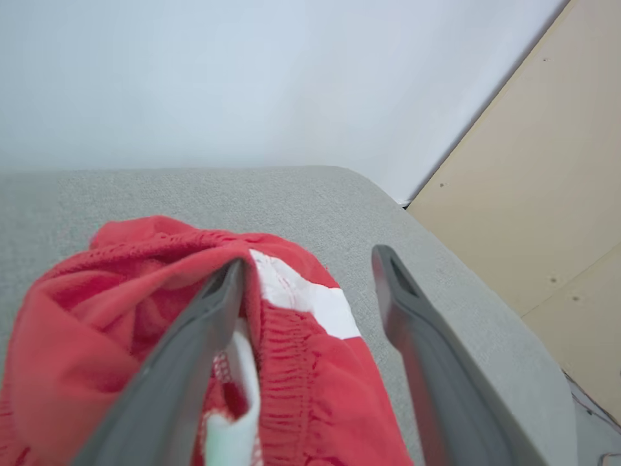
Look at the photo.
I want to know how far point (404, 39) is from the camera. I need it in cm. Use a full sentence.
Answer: From the viewpoint of this photo, point (404, 39) is 59.0 centimetres away.
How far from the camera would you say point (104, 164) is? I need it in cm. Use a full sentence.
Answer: In this image, the depth of point (104, 164) is roughly 39.6 centimetres.
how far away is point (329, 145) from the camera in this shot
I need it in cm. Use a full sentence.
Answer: Measured from the camera, point (329, 145) is 67.0 centimetres away.
